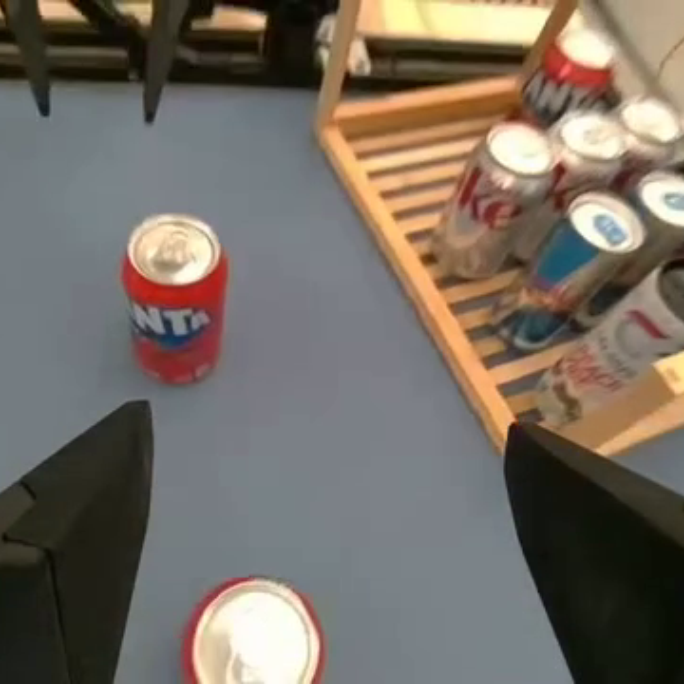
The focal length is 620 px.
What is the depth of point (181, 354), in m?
0.418
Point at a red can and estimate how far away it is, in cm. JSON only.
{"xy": [569, 84], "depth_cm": 54.1}
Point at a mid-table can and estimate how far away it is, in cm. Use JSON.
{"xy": [251, 645], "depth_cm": 26.7}
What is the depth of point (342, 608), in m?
0.393
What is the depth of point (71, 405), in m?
0.437
